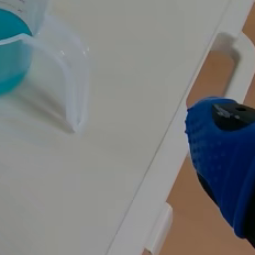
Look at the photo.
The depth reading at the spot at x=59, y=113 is 34.3 cm.
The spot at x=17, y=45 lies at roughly 27.4 cm from the camera.
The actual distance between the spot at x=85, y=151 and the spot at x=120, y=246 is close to 7.5 cm.
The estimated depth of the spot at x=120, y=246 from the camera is 30.6 cm.
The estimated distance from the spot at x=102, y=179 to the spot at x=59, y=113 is 6.3 cm.
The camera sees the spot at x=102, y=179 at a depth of 32.6 cm.
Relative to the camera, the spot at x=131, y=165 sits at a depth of 33.7 cm.
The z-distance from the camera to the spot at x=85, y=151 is 33.3 cm.
